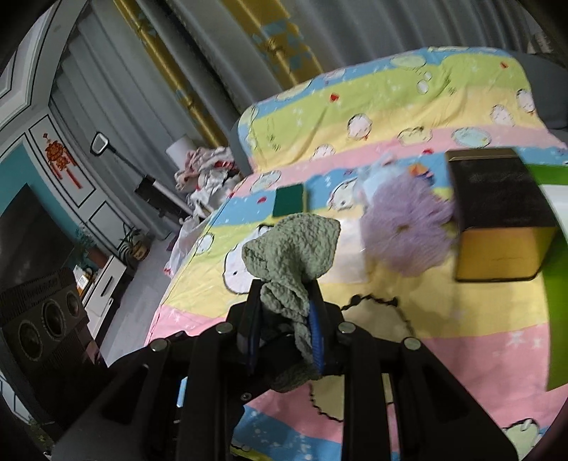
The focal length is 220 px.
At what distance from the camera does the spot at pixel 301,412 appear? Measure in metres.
0.17 metres
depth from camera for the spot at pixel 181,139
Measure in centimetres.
104 centimetres
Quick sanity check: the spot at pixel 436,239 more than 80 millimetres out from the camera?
Yep
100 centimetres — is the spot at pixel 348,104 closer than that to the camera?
Yep
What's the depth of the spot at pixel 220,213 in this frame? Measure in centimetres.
60 centimetres
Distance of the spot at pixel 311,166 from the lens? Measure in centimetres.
56 centimetres
